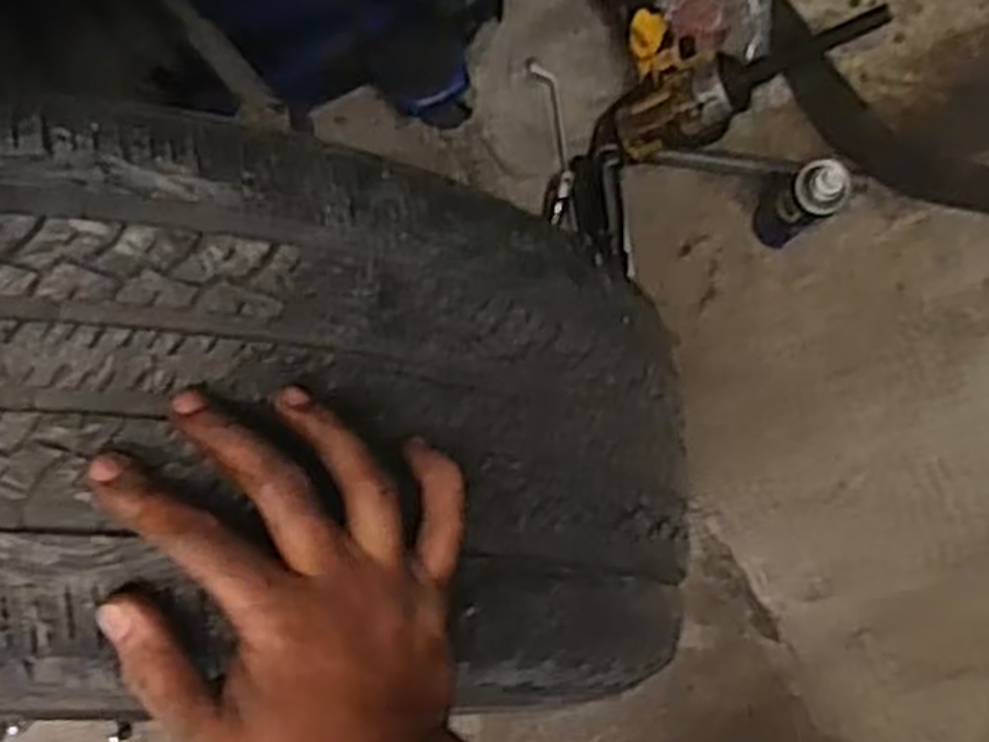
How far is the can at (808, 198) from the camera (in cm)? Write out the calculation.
Edge pixels: (751, 228), (846, 168)
Physical span: about 10.8 cm
Span in the image = sqrt((846 - 751)^2 + (228 - 168)^2) = 112 px
Focal length: about 1060 px
Distance from the camera = focal length * physical span / span in the image = 1060 * 10.8 / 112 = 102.2 cm
